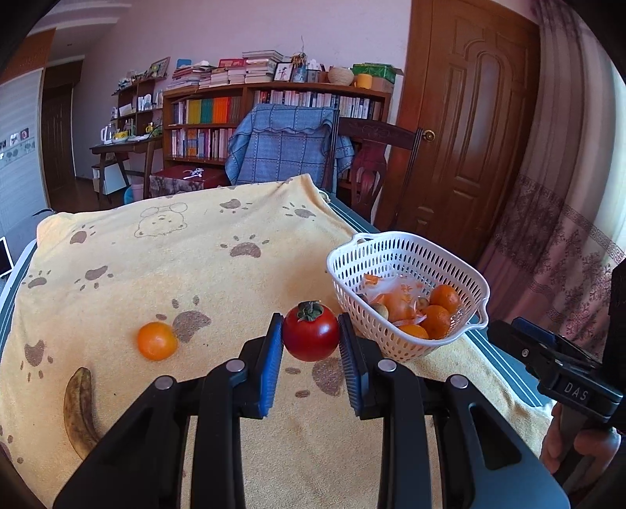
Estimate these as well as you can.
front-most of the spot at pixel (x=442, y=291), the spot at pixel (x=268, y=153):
the spot at pixel (x=442, y=291)
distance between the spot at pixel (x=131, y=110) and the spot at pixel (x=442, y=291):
285 centimetres
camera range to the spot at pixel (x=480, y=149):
105 centimetres
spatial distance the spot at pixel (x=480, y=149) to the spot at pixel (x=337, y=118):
88 centimetres
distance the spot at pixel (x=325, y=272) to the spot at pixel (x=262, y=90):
134 centimetres
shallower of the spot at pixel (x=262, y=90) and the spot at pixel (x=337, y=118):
the spot at pixel (x=337, y=118)
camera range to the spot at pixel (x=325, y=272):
34 centimetres
